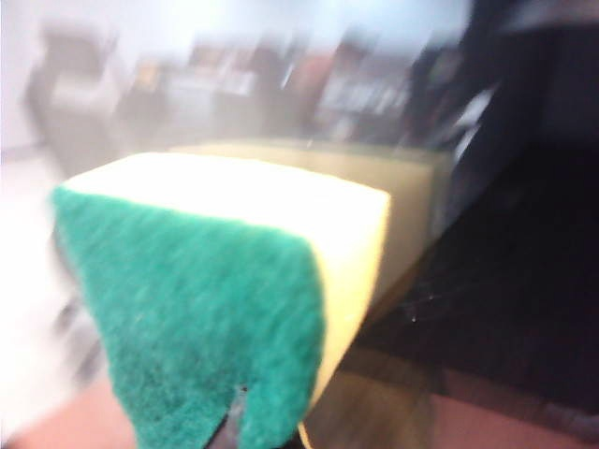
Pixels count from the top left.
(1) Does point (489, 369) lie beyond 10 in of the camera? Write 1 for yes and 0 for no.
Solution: 1
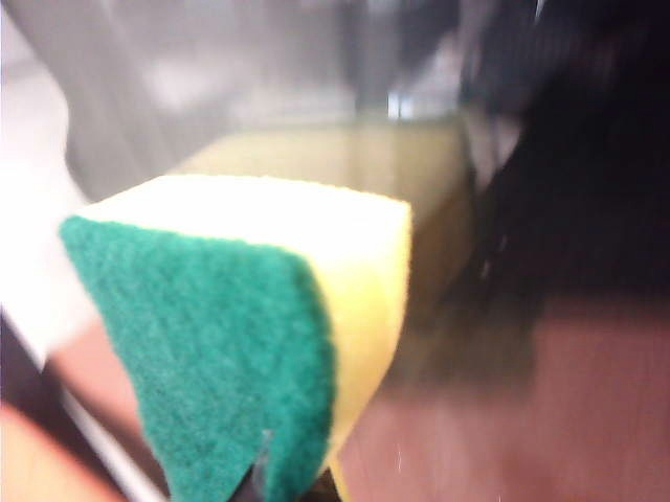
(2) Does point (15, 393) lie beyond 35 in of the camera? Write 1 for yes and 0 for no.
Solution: 0
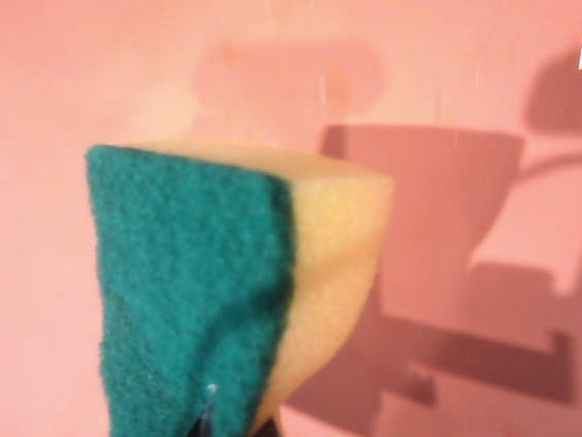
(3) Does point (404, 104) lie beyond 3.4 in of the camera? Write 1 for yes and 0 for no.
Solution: 1
